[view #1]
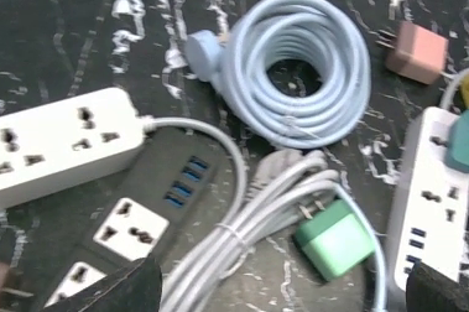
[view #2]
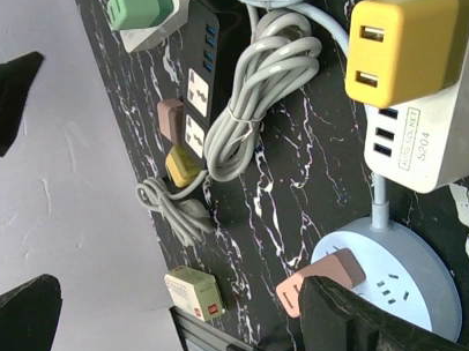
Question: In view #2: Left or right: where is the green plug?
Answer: left

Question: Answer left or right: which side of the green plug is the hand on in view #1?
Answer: left

